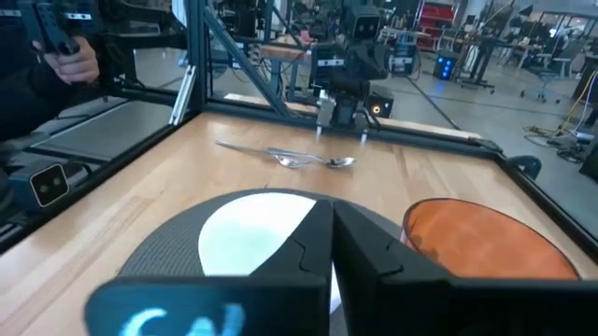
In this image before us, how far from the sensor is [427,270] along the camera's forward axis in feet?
0.20

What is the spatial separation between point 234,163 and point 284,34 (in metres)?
1.85

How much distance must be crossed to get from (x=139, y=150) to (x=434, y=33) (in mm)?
4501

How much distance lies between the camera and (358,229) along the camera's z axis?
8.1cm

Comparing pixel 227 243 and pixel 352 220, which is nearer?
pixel 352 220

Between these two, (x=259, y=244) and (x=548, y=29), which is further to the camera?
(x=548, y=29)

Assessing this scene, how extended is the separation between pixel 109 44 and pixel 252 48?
1238 millimetres

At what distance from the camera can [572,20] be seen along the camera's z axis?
3.77 m

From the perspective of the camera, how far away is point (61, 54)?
0.49 m

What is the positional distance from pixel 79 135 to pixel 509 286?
250.4 centimetres

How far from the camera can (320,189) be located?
0.51m

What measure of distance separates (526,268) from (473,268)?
1.14 inches

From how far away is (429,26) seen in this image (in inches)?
159.66

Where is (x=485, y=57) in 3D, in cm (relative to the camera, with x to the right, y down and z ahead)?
(256.2, -149.1, 411.0)

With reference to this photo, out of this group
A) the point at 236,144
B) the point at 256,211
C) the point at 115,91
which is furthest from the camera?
the point at 115,91

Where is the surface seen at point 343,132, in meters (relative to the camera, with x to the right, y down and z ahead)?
(0.110, -0.083, 0.740)

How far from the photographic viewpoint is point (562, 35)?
3855mm

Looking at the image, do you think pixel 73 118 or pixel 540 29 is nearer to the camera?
pixel 73 118

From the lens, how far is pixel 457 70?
421.9 centimetres

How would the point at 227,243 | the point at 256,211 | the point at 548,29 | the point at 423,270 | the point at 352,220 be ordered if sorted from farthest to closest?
1. the point at 548,29
2. the point at 256,211
3. the point at 227,243
4. the point at 352,220
5. the point at 423,270

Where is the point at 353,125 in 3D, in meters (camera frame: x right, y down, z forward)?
(0.133, -0.098, 0.727)

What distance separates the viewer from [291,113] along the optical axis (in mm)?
769

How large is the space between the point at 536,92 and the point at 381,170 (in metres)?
4.57
